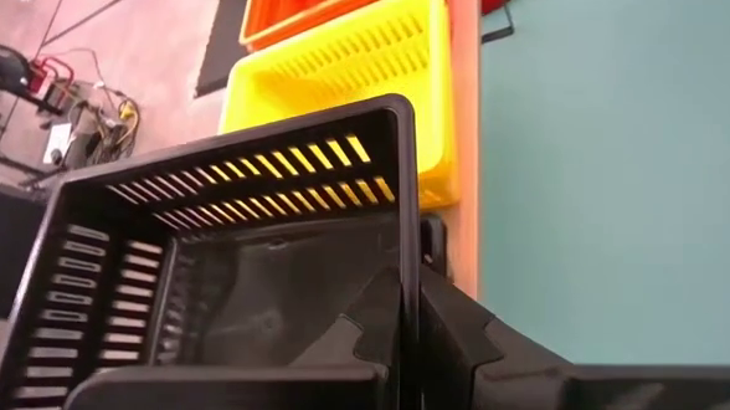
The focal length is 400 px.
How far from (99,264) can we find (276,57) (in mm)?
173

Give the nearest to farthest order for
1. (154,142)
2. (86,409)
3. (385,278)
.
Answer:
(86,409) → (385,278) → (154,142)

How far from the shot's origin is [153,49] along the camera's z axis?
2.633 m

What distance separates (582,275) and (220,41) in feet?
7.747

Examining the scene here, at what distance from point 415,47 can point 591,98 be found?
214mm

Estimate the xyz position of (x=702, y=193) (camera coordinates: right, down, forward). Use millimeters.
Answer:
(258, -9, 302)

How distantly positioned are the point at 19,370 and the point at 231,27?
95.02 inches

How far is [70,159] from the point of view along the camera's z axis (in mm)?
2476

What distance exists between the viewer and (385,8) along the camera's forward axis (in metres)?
0.230

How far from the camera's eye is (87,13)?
340.0 cm

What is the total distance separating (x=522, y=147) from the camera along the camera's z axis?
38.7 centimetres

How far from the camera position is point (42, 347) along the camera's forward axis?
14.9 cm

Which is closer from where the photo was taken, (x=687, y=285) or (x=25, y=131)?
(x=687, y=285)

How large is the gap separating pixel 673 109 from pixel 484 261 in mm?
201

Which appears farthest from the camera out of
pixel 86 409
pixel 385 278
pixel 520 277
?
pixel 520 277

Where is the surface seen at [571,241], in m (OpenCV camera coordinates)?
(0.175, 0.031, 0.336)

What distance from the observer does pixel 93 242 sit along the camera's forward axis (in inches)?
6.63

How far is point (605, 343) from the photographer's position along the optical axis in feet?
0.983

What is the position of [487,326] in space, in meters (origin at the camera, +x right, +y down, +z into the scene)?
(0.021, 0.021, 0.070)

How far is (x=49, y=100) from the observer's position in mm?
2775

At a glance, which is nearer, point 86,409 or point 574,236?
point 86,409

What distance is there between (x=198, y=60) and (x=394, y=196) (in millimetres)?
2486

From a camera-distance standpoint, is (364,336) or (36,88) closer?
(364,336)
